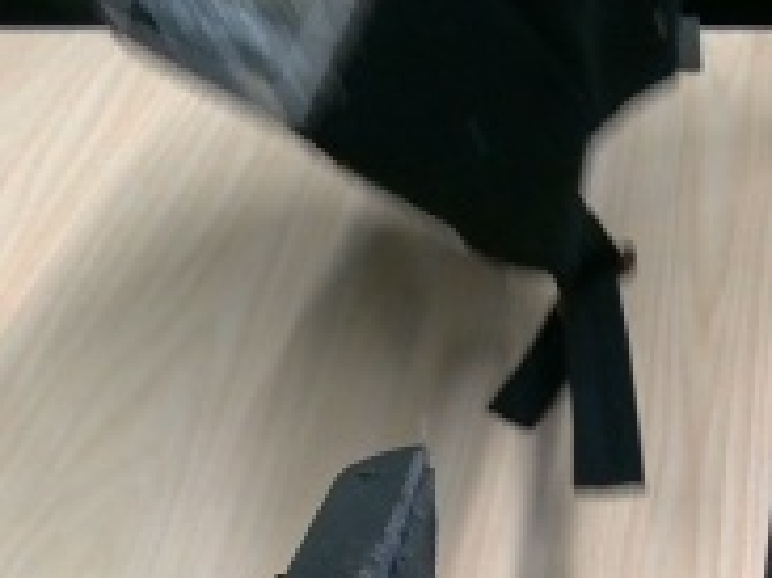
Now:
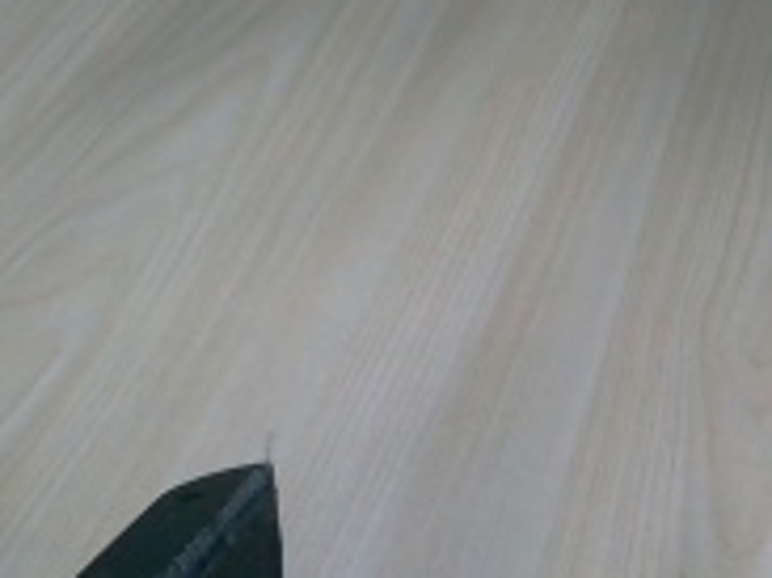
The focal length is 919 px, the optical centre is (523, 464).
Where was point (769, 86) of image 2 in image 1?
[661, 310]
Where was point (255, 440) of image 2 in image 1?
out of view
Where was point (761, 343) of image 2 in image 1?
out of view
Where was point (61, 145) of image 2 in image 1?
[31, 443]
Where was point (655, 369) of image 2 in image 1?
out of view
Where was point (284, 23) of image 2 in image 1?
[221, 288]
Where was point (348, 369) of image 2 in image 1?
out of view
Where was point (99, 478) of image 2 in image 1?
out of view
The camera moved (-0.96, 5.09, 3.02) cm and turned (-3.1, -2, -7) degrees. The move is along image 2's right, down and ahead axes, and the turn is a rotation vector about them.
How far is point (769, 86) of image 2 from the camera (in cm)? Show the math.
Same point in image 1: (661, 310)
Lens distortion: small
With the camera's turn undone = (661, 310) rotated by (3.1, 2, 7) degrees = (717, 278)
Disparity in y = 278 - 86 = 192 px
Pixels from centre = 278 - 464 = -186 px
Depth = (focal length · move down - pixels from centre · move ahead) / disparity = (919 · 5.09 - (-186) · 3.02) / 192 = (4677.71 - (-561.72)) / 192 = 5239.43 / 192 = 27.3 cm
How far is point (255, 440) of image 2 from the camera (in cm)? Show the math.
Same point in image 1: out of view, so can't triangulate
Depth by eye ≈ 19.7 cm
